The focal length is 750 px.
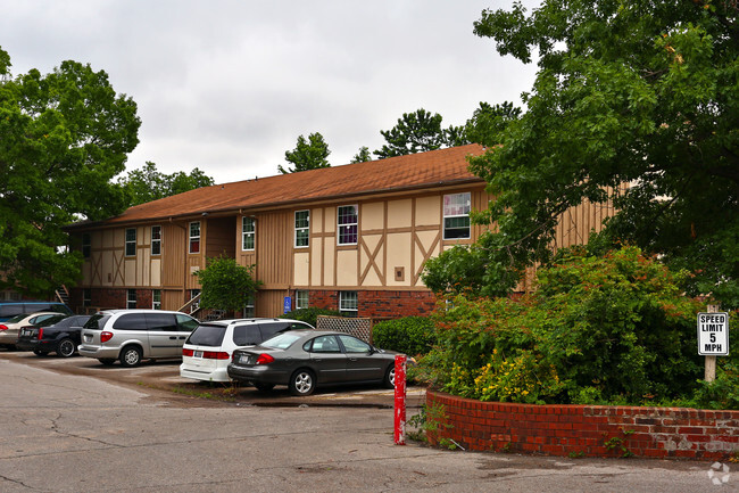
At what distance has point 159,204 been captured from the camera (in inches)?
1575

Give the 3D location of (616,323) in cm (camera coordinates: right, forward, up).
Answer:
(284, 861, -89)

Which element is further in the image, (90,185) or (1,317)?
(90,185)

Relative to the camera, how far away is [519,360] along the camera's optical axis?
8758 mm

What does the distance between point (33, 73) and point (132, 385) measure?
2540cm

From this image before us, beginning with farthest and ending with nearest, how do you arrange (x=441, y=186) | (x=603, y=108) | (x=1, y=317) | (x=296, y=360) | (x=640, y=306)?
1. (x=1, y=317)
2. (x=441, y=186)
3. (x=296, y=360)
4. (x=603, y=108)
5. (x=640, y=306)

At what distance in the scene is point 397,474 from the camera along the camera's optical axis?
7.38 meters

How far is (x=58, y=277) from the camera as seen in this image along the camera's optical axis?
117 ft

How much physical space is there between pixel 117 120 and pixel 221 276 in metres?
17.8

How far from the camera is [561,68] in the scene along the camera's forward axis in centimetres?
1348

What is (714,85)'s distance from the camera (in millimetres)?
9969

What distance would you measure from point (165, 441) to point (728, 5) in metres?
10.2

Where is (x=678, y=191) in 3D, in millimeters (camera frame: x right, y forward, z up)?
(5341, 12977, 944)

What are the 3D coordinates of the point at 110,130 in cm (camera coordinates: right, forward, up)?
(-1413, 4097, 633)

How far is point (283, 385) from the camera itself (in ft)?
51.8

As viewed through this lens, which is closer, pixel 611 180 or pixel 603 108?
pixel 603 108

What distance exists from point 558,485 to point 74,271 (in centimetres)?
3313

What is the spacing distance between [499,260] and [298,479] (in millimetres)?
6366

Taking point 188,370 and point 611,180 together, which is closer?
point 611,180

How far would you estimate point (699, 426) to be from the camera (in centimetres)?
782

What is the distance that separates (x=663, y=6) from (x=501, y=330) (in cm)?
618

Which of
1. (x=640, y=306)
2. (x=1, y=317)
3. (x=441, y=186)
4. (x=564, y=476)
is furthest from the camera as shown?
(x=1, y=317)

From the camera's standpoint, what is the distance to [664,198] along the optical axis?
1488 cm
